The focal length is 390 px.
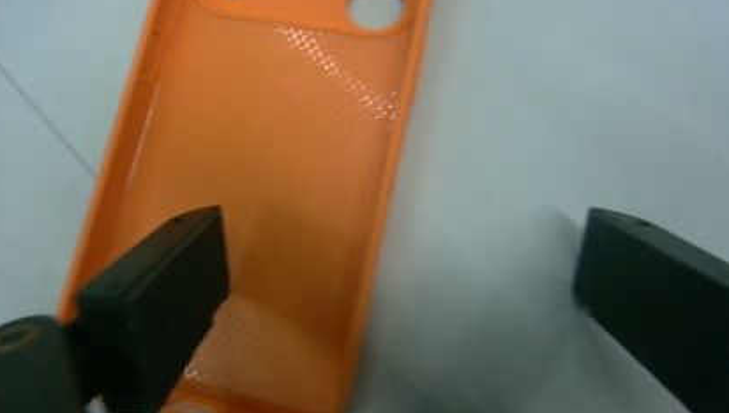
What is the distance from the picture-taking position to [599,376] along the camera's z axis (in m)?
0.093

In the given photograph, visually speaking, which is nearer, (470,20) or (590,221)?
(590,221)

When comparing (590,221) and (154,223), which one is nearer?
(590,221)

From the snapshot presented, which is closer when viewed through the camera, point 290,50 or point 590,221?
point 590,221

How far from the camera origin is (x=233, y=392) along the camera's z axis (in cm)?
9.7

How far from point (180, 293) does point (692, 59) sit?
13.9cm

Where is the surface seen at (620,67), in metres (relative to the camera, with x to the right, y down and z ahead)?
(0.071, -0.038, 0.105)

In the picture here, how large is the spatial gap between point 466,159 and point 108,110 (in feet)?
0.347

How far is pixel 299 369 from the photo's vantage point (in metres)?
0.097

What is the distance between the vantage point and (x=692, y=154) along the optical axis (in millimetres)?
100

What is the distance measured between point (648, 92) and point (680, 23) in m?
0.023

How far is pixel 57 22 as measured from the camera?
11.9cm

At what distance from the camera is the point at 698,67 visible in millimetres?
103

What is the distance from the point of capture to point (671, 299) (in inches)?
2.45

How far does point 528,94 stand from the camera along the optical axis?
105 millimetres

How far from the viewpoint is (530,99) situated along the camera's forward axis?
0.105 meters

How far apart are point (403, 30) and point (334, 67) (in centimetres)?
2.2

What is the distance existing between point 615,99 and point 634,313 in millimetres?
62

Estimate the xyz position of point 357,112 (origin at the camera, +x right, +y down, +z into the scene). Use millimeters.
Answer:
(-2, -26, 106)

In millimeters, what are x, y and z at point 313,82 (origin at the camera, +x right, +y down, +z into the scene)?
(-15, -35, 109)

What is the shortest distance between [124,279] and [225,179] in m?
0.050
